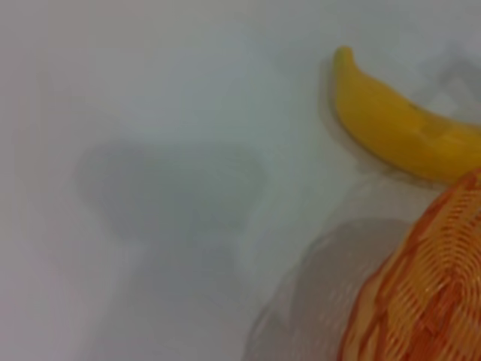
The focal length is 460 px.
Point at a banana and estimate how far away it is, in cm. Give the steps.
Position in the image: (398, 131)
Opposite edges: (378, 158), (412, 103)
Size in the image = √((412 − 378)² + (158 − 103)²) = 65 px
Real size ≈ 4.2 cm
Distance = focal length × real size / size in the image = 460 × 4.2 / 65 = 29.7 cm
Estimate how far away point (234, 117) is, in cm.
30.1
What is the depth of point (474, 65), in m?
0.386
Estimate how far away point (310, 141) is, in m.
0.307
